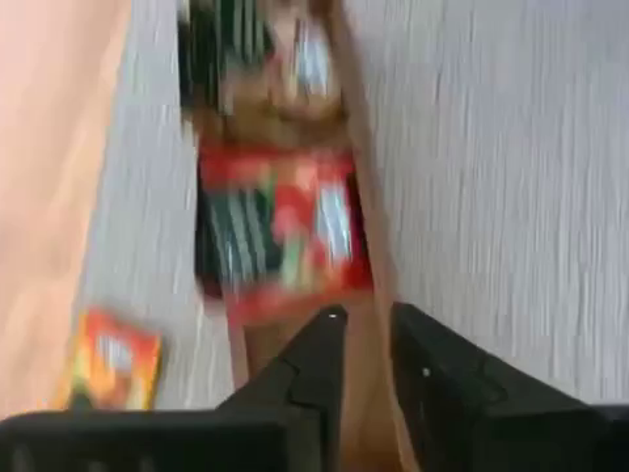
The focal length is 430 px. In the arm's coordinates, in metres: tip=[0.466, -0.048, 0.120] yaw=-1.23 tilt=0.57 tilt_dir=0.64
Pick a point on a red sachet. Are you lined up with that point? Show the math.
Red sachet: pixel (279, 230)
Going straight down, the gripper lands at: (387, 318)
Gap right in the image ≈ -0.040 m
Gap up in the image ≈ 0.037 m
Image right, in the arm's axes = (cos(yaw), sin(yaw)) = (cos(-1.23), sin(-1.23)) = (0.334, -0.942)
Image up, in the arm's axes = (-sin(yaw), cos(yaw)) = (0.942, 0.334)
Move = gap right × image right + gap up × image up = -0.040 × (0.334, -0.942) + 0.037 × (0.942, 0.334) = (0.021, 0.050) m
Target = tip + move = (0.466, -0.048) + (0.021, 0.050) = (0.487, 0.002) m
Length of the move = √(0.021² + 0.050²) = 0.054 m
Lined up (within 0.02 m)? 0.054 ≥ 0.02, so no
